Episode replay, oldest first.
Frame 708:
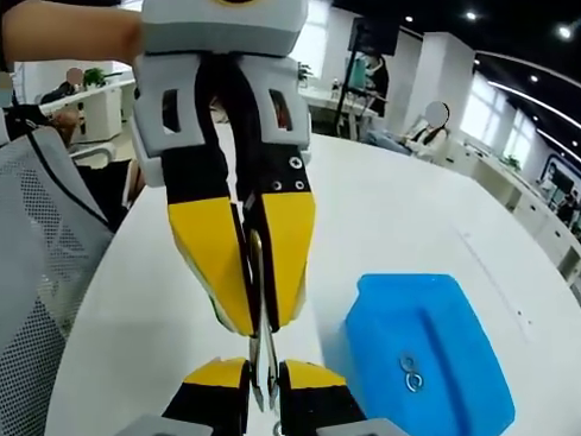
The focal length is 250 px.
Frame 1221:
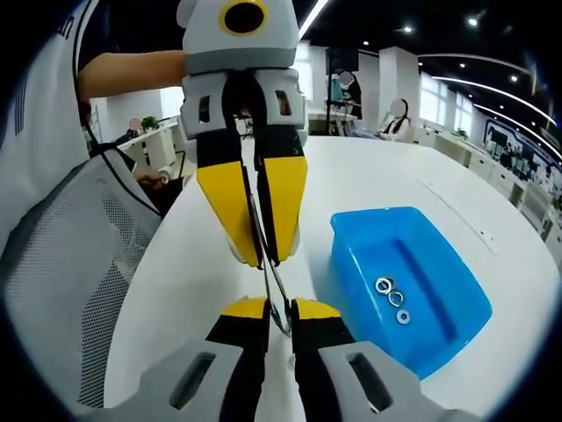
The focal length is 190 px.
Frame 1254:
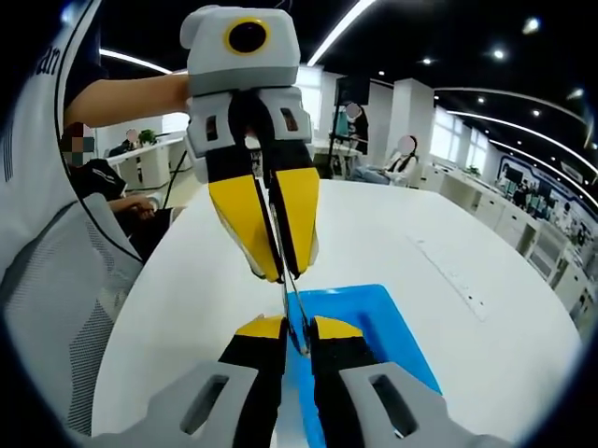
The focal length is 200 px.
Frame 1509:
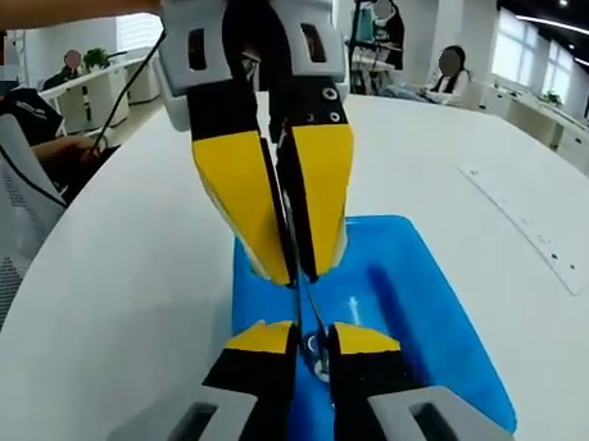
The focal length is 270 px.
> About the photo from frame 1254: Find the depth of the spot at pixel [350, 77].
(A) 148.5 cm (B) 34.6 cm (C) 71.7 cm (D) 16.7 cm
A
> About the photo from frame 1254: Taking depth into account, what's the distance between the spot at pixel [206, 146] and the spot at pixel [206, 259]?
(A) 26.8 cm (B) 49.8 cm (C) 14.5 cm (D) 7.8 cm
A
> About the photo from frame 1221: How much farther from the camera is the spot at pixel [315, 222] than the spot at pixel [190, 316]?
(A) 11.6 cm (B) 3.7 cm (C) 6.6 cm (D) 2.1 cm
A
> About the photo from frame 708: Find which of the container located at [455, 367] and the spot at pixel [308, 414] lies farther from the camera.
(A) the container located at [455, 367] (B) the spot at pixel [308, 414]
A
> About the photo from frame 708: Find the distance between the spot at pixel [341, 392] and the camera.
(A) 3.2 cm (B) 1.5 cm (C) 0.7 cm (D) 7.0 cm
D
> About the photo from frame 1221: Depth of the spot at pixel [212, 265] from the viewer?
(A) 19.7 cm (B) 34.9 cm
A
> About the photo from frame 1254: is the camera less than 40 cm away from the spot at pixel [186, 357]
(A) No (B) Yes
B
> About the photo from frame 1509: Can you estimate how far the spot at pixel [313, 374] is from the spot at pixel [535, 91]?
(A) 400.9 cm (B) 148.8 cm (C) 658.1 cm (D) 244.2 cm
C
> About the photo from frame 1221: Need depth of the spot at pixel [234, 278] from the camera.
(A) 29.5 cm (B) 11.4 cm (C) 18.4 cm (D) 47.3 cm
C
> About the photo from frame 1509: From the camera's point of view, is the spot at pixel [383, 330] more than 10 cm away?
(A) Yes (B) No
A
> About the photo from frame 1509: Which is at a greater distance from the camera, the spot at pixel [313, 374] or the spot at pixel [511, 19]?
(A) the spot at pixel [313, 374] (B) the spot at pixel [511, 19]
B
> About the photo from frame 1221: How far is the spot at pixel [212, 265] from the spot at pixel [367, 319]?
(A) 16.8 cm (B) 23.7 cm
A
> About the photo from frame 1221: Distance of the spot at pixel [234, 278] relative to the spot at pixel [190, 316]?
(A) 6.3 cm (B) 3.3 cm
A
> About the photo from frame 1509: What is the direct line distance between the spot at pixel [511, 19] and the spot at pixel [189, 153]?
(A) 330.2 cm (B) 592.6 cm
B
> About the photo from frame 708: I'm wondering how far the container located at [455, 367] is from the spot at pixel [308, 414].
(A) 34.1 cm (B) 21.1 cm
B
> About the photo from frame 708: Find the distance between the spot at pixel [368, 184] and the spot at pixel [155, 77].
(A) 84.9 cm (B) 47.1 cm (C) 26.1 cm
B
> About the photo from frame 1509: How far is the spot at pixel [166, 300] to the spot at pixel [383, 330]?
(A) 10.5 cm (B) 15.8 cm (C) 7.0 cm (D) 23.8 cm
B
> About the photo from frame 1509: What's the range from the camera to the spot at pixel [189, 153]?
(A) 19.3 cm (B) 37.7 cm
B
